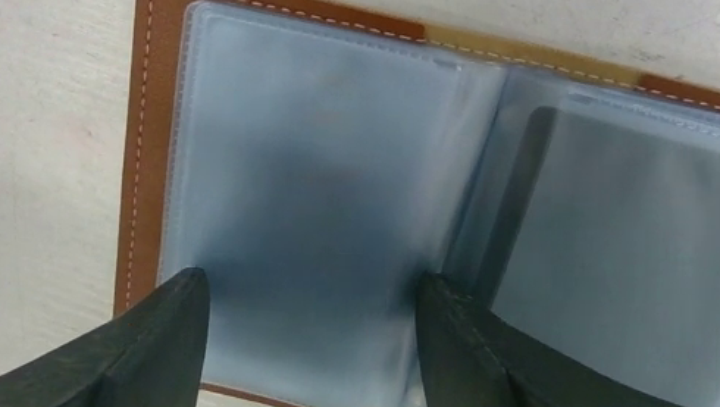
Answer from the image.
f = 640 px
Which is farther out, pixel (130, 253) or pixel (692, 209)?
That would be pixel (130, 253).
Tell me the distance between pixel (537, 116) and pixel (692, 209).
Somewhere around 38 mm.
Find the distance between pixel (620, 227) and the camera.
Maybe 137 mm.
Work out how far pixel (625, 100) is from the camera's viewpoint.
Estimated at 130 mm.
